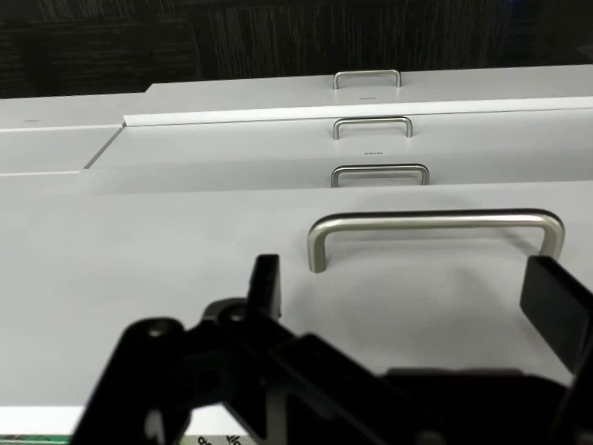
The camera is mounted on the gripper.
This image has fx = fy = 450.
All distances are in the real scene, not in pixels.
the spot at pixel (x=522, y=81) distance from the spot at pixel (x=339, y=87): 29.9 centimeters
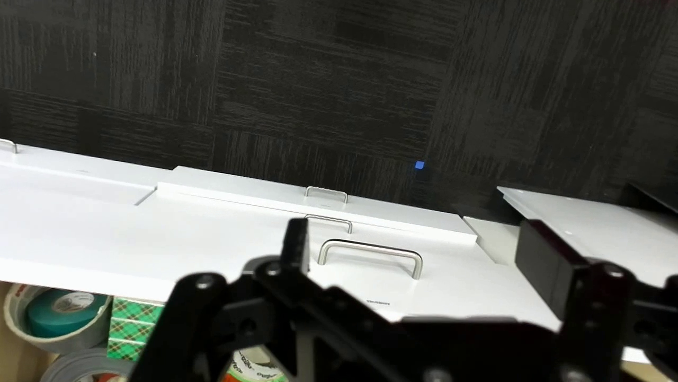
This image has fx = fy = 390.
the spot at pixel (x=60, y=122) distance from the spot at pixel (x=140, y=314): 98.6 centimeters
